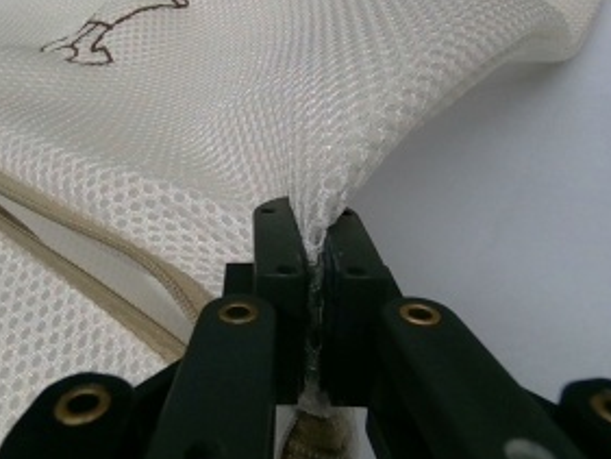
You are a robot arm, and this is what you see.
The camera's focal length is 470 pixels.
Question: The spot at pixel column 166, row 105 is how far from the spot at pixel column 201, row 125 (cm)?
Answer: 2.4 cm

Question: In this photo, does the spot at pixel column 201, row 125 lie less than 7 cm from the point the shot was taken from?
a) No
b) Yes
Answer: a

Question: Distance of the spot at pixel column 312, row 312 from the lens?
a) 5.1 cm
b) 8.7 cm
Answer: b

